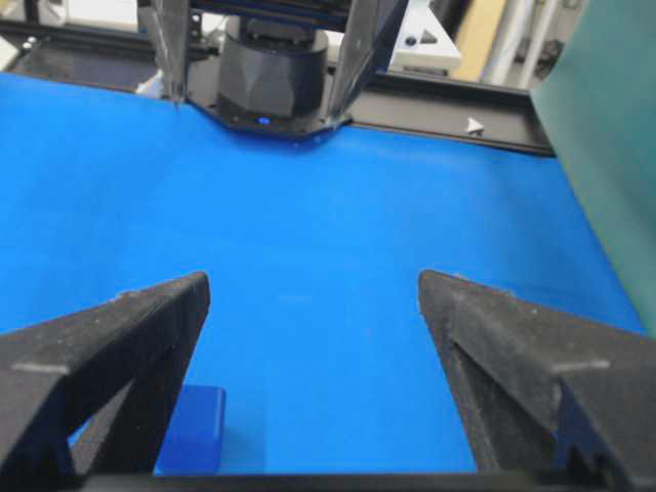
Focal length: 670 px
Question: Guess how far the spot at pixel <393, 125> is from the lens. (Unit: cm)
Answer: 81.6 cm

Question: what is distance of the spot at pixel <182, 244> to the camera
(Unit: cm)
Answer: 58.8 cm

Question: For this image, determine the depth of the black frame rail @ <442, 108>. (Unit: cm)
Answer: 88.7 cm

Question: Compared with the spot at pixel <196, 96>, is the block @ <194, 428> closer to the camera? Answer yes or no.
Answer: Yes

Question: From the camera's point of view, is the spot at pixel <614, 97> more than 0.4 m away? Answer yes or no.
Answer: Yes

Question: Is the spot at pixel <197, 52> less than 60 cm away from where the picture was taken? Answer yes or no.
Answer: No

